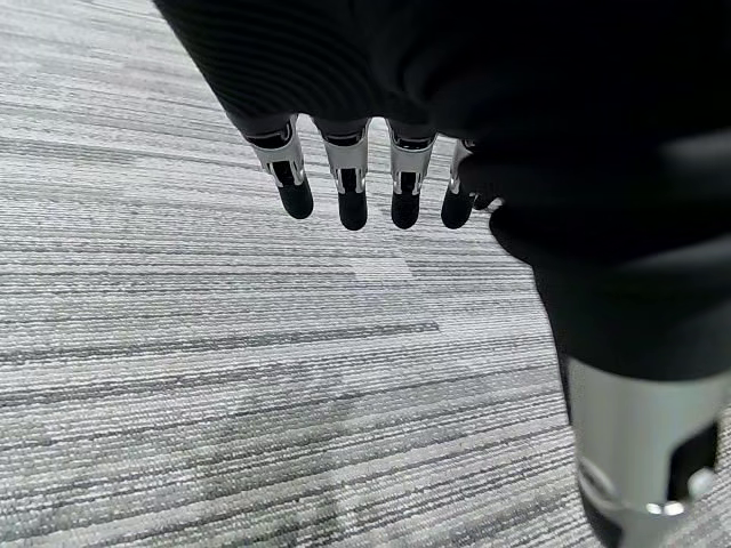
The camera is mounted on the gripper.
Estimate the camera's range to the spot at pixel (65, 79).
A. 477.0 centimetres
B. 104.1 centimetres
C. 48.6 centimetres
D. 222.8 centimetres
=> C
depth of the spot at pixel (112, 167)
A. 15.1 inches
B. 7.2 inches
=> A
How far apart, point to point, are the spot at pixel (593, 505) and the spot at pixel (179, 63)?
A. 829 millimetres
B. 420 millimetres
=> A
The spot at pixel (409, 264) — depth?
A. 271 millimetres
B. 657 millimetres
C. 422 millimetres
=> C
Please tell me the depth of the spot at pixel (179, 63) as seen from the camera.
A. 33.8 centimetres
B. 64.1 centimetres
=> B
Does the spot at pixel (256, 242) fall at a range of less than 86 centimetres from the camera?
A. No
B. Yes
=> B
